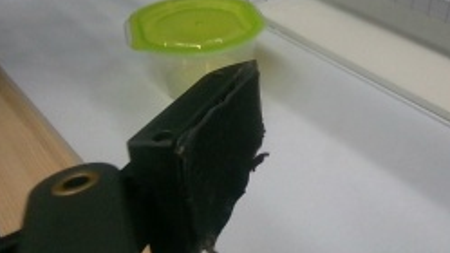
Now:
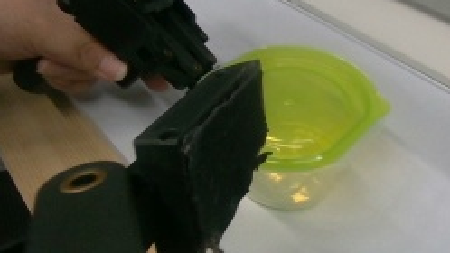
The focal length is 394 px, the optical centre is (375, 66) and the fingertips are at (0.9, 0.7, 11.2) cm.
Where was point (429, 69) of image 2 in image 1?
[410, 93]
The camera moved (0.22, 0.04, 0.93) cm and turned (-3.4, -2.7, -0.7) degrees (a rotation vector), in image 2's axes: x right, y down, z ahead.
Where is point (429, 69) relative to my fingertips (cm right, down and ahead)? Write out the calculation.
In image 1: (410, 93)
Lens distortion: small
Without the rotation = (410, 93) rotated by (3.4, 2.7, 0.7) degrees = (429, 70)
Parallax in y = 70 - 69 = 1 px, too small to triangulate
Estimated depth ≈ 35.8 cm
Right of the camera = (x - centre x) * depth / focal length = (429 - 375) * 35.8 / 394 = 4.9 cm
Down from the camera = (y - centre y) * depth / focal length = (69 - 66) * 35.8 / 394 = 0.3 cm
From the fingertips = (right, down, depth) - fingertips = (4.9, 0.3, 35.8) - (0.9, 0.7, 11.2) = (4.0, -0.4, 24.6) cm
Between the fingers? no
